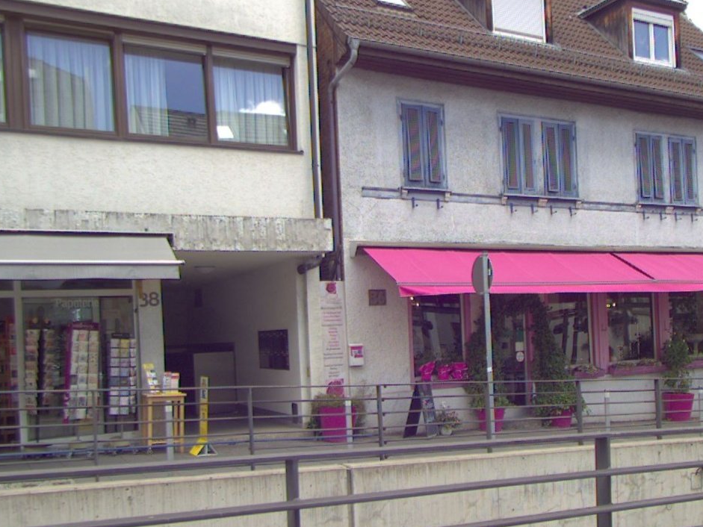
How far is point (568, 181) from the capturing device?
1556 centimetres

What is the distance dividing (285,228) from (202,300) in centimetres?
723

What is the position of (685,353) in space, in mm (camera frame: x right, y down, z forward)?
(7370, 1900, 15791)

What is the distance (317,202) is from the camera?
1322 cm

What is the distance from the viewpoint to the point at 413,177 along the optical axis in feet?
45.4

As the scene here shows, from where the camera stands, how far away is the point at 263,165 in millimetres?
12562

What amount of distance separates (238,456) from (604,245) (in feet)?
31.1

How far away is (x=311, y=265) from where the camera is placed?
12831 mm

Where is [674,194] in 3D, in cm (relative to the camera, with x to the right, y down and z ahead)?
(751, -154, 1698)

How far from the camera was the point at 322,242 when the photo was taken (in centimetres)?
1186

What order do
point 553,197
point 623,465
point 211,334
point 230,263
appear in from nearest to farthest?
point 623,465 → point 230,263 → point 553,197 → point 211,334

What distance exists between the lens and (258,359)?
16431mm

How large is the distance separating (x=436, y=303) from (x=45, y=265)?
40.5 ft

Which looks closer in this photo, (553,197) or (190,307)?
(553,197)

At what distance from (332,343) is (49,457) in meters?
4.87

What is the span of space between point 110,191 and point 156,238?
1565 mm

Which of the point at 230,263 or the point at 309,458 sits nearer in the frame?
the point at 309,458

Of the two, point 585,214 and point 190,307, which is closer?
point 585,214

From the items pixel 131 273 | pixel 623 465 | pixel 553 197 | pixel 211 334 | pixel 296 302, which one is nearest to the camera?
pixel 623 465

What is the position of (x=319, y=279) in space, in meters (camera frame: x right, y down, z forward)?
(-0.55, 0.28, 12.95)

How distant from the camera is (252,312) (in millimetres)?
14724

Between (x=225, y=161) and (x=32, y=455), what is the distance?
17.1 feet

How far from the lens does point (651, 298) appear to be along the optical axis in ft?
54.3
